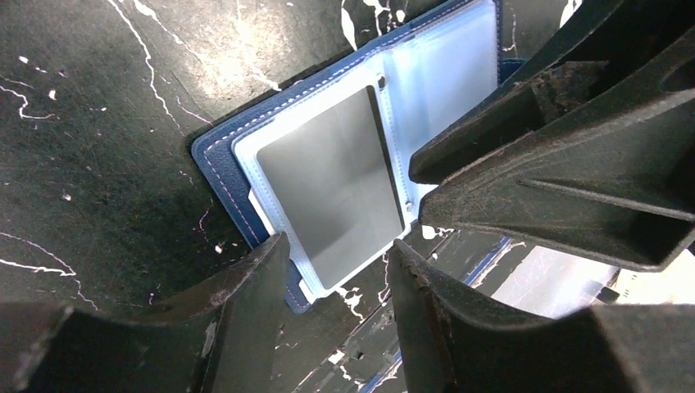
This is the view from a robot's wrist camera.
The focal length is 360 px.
In this wrist-cam shot, is the card holder at (409, 83) on the left or the right side of the fingers? Reply in plain English. Relative to the gripper, the card holder at (409, 83) is on the right.
What is the depth value of the card holder at (409, 83)? Reply in plain English. From the viewpoint of this photo, the card holder at (409, 83) is 15.2 cm away.
